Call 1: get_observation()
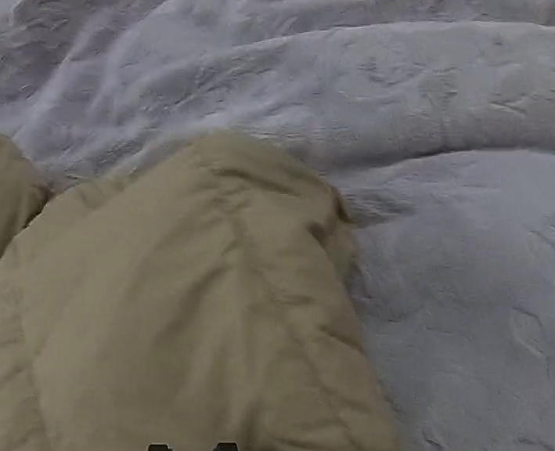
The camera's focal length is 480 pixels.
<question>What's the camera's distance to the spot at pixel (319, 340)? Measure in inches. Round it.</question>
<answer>5 in</answer>
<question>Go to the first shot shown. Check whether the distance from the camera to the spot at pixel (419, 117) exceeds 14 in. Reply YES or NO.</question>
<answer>NO</answer>
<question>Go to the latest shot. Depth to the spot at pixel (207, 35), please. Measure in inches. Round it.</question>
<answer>13 in</answer>
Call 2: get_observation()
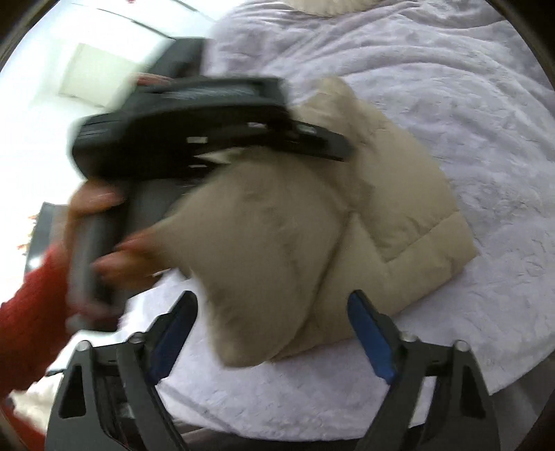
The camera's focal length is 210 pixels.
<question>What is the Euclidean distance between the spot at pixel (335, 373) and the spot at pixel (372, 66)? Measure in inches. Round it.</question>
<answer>19 in</answer>
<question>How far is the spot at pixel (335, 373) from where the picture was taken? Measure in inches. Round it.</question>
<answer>8 in</answer>
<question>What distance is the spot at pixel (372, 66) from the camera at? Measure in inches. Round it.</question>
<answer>10 in</answer>
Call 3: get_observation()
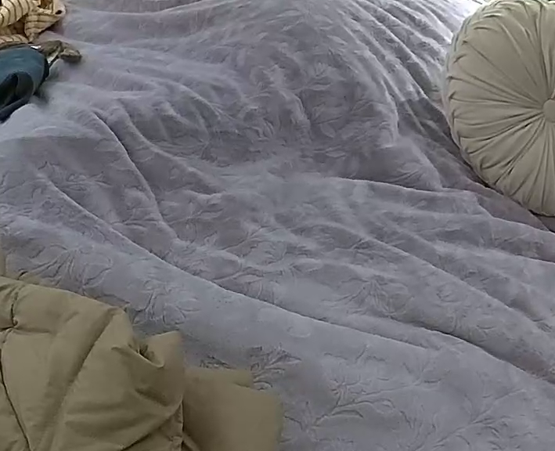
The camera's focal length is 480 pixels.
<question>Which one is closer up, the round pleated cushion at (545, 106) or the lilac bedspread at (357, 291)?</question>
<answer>the lilac bedspread</answer>
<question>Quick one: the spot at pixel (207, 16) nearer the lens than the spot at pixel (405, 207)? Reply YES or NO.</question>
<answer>NO</answer>
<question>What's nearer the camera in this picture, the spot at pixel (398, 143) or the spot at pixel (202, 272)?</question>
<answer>the spot at pixel (202, 272)</answer>
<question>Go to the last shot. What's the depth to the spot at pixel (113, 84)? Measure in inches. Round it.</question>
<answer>30 in</answer>
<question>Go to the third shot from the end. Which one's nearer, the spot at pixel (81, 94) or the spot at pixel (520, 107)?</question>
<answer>the spot at pixel (520, 107)</answer>
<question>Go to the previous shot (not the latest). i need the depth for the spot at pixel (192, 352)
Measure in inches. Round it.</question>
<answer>13 in</answer>
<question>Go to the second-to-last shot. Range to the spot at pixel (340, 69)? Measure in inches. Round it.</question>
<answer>12 in</answer>
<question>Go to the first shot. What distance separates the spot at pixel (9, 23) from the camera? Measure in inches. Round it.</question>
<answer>15 in</answer>
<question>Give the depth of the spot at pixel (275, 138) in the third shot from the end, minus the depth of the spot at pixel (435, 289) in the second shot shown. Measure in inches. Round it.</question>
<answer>3 in</answer>
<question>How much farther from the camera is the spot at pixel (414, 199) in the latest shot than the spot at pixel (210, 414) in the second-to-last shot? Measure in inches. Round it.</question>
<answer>16 in</answer>
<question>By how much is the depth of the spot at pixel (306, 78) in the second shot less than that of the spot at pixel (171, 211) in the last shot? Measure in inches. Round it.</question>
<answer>10 in</answer>
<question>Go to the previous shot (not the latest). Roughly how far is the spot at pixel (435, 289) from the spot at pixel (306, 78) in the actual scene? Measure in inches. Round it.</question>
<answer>18 in</answer>
